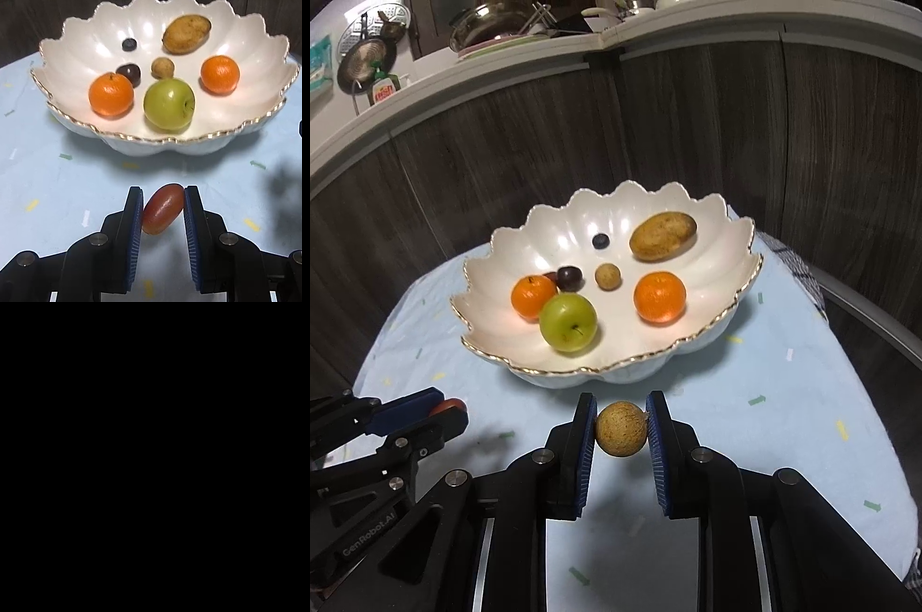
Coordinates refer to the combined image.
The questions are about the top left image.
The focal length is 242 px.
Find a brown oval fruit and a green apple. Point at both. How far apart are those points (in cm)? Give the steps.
Brown oval fruit: at (187, 35), depth ≈ 30.4 cm
Green apple: at (168, 108), depth ≈ 20.9 cm
Difference across the image ≈ 11.2 cm
Depth difference = 30.4 - 20.9 = 9.5 cm
Total distance = sqrt(difference across the image^2 + depth difference^2) = sqrt(11.2^2 + 9.5^2) = 14.7 cm
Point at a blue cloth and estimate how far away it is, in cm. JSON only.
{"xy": [7, 179], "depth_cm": 20.6}
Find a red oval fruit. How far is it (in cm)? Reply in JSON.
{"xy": [162, 214], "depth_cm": 11.6}
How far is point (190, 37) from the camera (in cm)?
30.5
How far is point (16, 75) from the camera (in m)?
0.322
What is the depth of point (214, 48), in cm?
32.7
